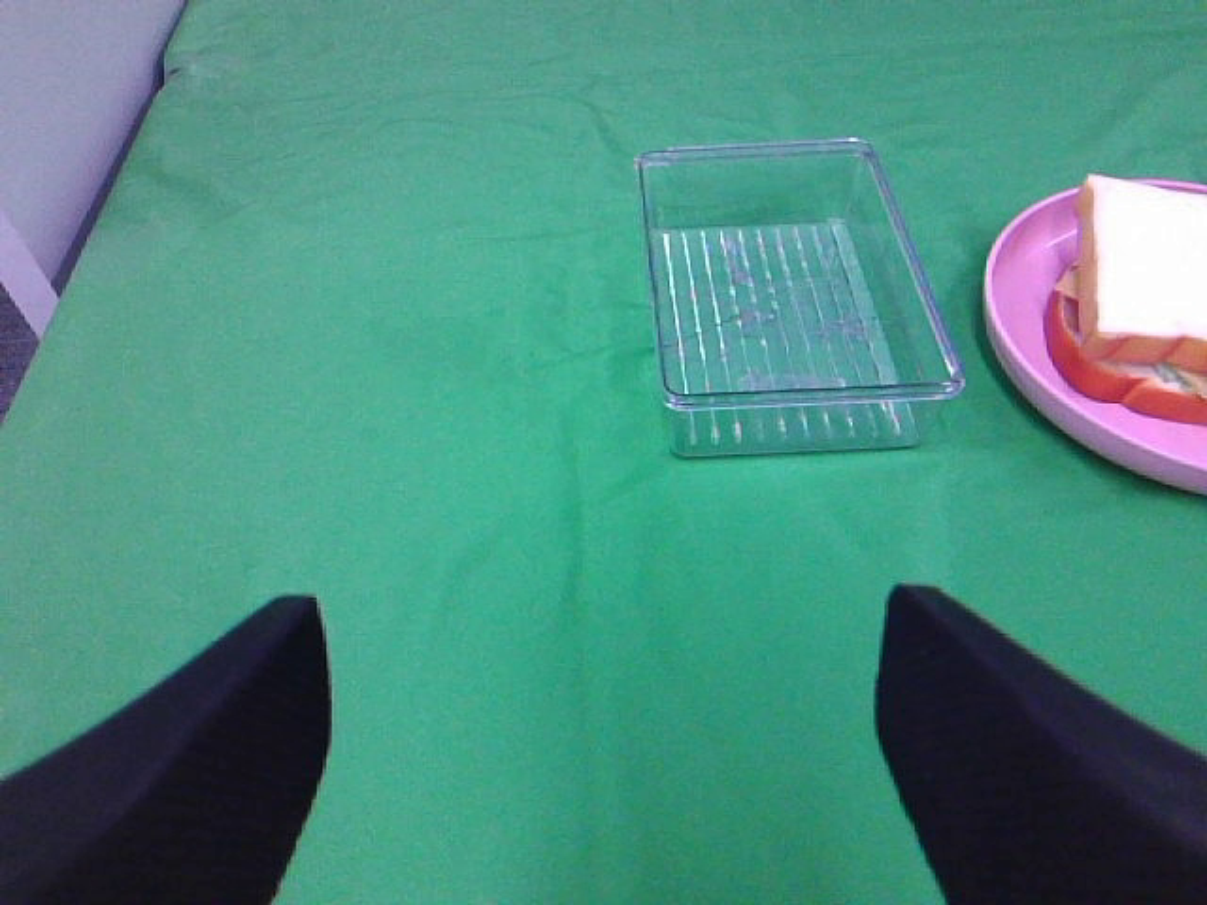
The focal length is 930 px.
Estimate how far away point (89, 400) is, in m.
0.48
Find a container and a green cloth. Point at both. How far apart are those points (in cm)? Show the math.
Container: pixel (802, 334), depth ≈ 49.7 cm
Green cloth: pixel (346, 368), depth ≈ 49.1 cm
Gap in the image plane ≈ 24.3 cm
Depth gap = 49.7 − 49.1 = 0.6 cm
Distance = √(gap in the image plane² + depth gap²) = √(24.3² + 0.6²) = 24.3 cm
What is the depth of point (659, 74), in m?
0.67
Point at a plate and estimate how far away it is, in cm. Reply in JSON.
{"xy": [1032, 253], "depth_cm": 51.5}
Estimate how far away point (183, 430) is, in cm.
46.6
